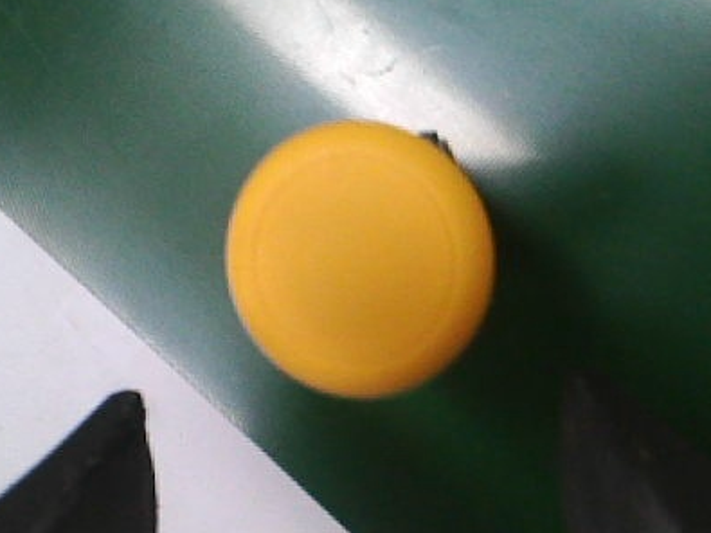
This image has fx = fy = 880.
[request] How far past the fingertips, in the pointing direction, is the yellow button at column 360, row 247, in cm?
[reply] About 1.3 centimeters, forward only.
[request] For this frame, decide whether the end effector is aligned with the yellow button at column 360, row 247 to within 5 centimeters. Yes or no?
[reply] Yes.
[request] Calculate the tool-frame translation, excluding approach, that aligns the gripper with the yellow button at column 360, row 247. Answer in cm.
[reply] It's 0.1 centimeters to the left and 2.4 centimeters up in the gripper's frame.
